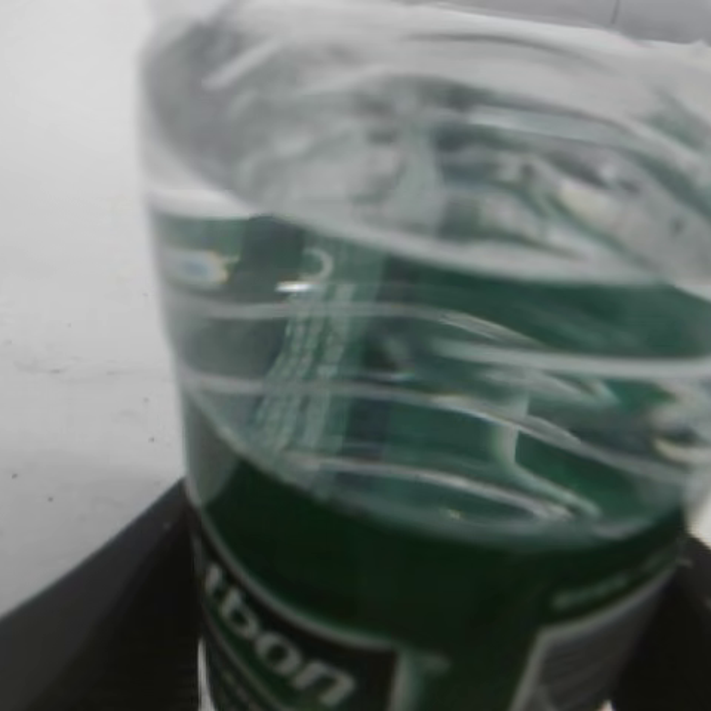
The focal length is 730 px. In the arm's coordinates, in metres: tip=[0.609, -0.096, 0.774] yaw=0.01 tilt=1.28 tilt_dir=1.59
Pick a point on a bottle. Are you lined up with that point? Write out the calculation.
Bottle: at (495, 267)
Going straight down, the gripper lands at: (402, 628)
Error right in the image ≈ 0.033 m
Error up in the image ≈ 0.145 m
Image right, in the arm's axes = (cos(yaw), sin(yaw)) = (cos(0.01), sin(0.01)) = (1.000, 0.010)
Image up, in the arm's axes = (-sin(yaw), cos(yaw)) = (-0.010, 1.000)
Move = error right × image right + error up × image up = 0.033 × (1.000, 0.010) + 0.145 × (-0.010, 1.000) = (0.032, 0.145) m
Target = tip + move = (0.609, -0.096) + (0.032, 0.145) = (0.641, 0.049) m
Distance to move = √(0.032² + 0.145²) = 0.148 m
Lined up (within 0.02 m)? 0.148 ≥ 0.02, so no
